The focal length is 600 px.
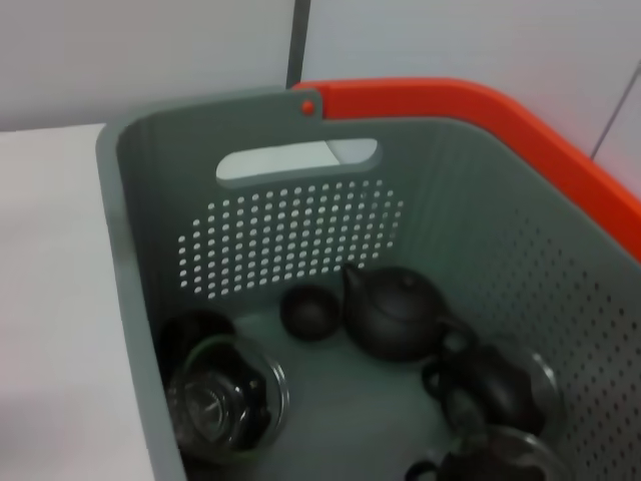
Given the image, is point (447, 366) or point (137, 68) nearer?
point (447, 366)

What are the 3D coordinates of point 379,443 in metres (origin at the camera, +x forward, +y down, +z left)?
(0.409, 0.134, -0.035)

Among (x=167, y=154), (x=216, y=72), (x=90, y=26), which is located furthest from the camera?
(x=216, y=72)

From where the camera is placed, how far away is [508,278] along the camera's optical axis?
41.2 centimetres

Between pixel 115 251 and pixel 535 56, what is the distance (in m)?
0.27

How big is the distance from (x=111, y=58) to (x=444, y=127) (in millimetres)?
367

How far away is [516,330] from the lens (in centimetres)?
41.6

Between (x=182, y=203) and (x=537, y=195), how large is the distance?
218mm

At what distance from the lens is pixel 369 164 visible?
1.377 feet

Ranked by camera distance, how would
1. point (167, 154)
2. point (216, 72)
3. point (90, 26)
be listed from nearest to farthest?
point (167, 154), point (90, 26), point (216, 72)

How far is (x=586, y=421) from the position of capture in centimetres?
37.7

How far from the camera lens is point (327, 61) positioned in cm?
64.7

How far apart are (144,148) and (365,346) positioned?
0.697 ft

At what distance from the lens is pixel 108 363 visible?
16.80 inches

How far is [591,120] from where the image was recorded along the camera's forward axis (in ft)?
1.15

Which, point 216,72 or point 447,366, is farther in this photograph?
point 216,72

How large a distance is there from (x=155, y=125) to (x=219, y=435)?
0.20 m

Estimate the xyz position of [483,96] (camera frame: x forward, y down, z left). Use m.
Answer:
(0.389, -0.094, -0.100)

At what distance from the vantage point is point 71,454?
14.85 inches

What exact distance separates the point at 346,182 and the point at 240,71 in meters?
0.30

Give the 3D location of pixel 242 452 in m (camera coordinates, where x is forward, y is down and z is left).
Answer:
(0.368, 0.126, 0.050)

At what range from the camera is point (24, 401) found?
0.40 m

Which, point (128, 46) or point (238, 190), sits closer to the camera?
point (238, 190)
